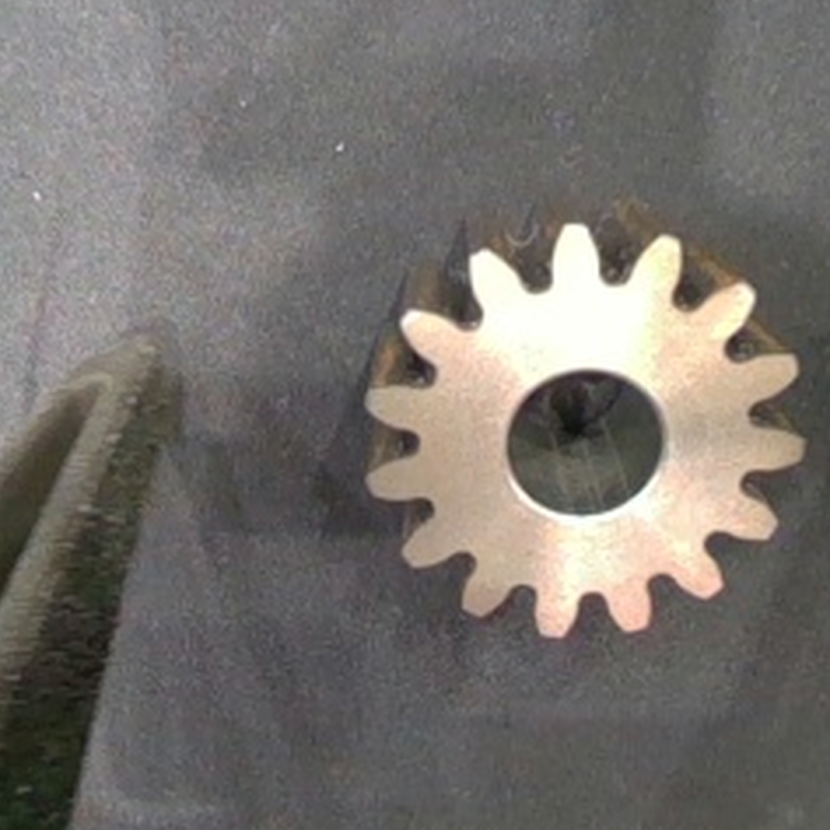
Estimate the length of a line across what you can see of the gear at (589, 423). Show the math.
Actual span ≈ 3.8 cm
Edges: (413, 508), (767, 339)
Span in the image = √((767 - 413)² + (508 - 339)²) = 392 px
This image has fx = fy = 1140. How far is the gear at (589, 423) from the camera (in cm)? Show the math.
Depth = focal length × actual span / span in the image = 1140 × 3.8 / 392 = 11.1 cm
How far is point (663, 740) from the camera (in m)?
0.150
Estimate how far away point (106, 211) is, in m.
0.126
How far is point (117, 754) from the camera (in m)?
0.151
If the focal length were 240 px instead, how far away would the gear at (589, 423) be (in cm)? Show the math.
Depth = focal length × actual span / span in the image = 240 × 3.8 / 392 = 2.3 cm
